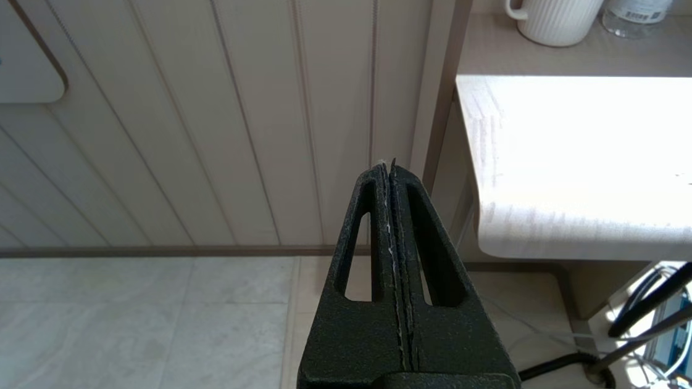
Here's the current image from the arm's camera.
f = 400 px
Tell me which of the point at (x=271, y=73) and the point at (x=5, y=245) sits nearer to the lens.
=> the point at (x=271, y=73)
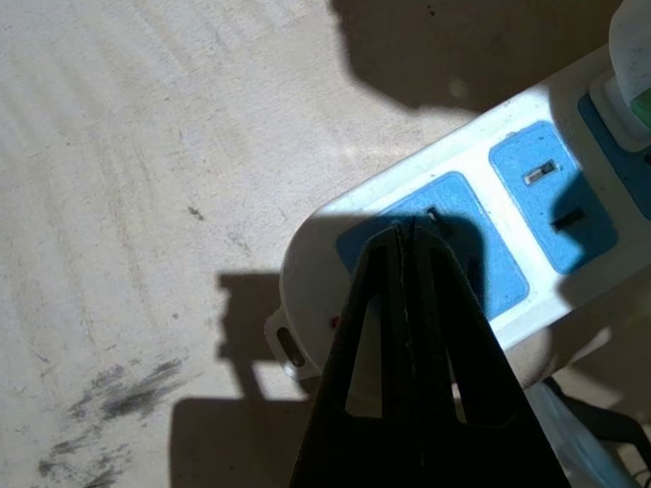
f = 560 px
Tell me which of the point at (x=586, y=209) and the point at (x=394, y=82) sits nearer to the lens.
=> the point at (x=586, y=209)
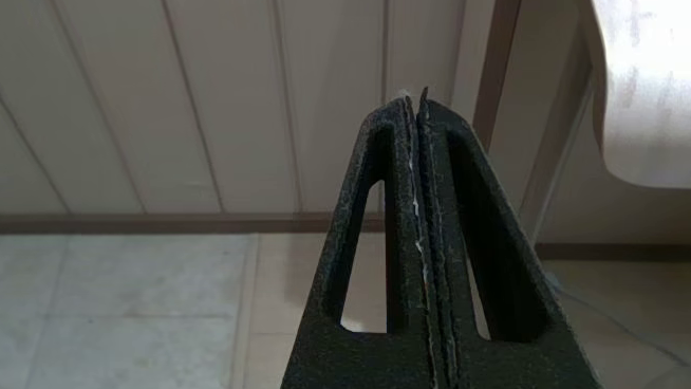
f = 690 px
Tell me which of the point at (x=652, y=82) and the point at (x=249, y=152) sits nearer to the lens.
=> the point at (x=652, y=82)
